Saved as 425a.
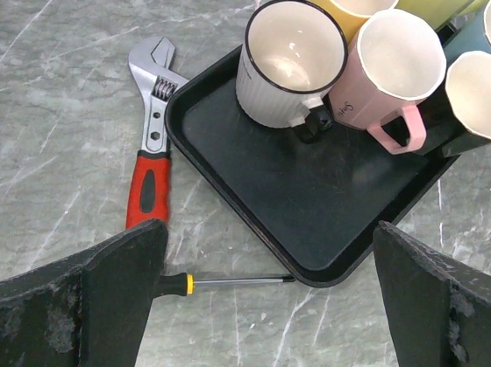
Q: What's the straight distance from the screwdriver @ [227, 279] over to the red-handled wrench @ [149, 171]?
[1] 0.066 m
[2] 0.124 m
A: 2
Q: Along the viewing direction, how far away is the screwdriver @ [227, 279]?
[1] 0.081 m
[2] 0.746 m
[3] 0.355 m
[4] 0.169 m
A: 3
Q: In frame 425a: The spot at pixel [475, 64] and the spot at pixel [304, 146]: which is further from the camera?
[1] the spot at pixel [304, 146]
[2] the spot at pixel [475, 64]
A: 1
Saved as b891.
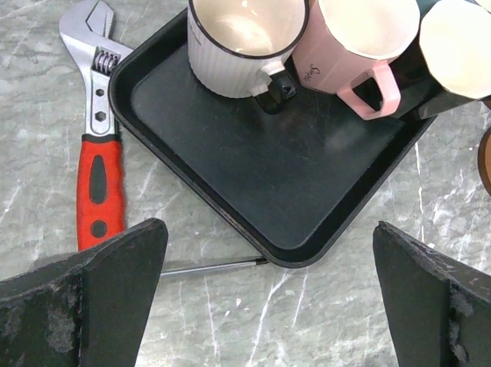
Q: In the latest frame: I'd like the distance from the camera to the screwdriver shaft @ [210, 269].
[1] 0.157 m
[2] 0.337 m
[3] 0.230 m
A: 2
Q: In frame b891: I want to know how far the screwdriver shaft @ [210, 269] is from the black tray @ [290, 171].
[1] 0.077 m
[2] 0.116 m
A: 2
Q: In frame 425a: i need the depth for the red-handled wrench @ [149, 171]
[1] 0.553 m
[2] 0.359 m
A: 2
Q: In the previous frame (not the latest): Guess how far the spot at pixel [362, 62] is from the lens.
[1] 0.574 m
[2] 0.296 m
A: 2
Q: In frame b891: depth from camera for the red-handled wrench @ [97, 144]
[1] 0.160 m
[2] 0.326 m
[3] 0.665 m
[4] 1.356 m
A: 2
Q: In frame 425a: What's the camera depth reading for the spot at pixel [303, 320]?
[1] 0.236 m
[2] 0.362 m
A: 2
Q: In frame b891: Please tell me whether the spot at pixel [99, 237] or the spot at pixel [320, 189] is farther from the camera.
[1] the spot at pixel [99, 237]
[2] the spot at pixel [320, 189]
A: 2
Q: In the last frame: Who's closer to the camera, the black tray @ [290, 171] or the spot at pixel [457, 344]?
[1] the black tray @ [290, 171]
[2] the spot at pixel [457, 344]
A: 2
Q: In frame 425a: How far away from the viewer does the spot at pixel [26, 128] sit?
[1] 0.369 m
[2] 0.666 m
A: 1
